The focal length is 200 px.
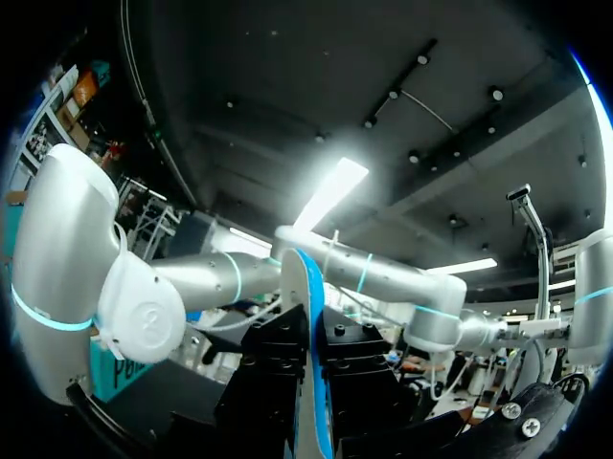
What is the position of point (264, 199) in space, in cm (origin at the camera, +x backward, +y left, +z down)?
(-387.9, 94.5, -71.5)

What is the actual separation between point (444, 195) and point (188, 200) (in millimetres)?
4965

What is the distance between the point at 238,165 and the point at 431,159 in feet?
9.287

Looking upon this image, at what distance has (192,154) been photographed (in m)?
2.826

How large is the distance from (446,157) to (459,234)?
1759 millimetres

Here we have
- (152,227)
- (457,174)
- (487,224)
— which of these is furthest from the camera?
(152,227)

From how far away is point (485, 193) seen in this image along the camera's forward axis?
1.795m

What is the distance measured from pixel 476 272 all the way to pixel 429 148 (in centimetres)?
352.7

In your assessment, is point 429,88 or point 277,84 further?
point 277,84

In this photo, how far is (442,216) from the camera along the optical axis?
256.8cm

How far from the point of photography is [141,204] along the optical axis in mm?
3036

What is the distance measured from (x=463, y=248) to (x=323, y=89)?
3.452 meters

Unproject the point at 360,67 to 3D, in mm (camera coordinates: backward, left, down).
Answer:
(-1208, -395, -1392)

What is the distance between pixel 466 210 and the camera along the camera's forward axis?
222.2cm

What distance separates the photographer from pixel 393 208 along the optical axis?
2.547m

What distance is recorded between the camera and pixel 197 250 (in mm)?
1689

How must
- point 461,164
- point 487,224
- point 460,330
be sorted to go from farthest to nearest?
point 487,224, point 461,164, point 460,330

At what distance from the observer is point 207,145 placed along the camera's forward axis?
2.753 m

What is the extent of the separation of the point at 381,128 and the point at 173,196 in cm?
426.6

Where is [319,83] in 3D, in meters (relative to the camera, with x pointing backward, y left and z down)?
(-1.487, -0.061, -1.407)

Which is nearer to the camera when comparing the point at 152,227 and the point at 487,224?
the point at 487,224

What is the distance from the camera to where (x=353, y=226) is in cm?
363.4

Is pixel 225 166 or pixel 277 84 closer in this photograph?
pixel 277 84
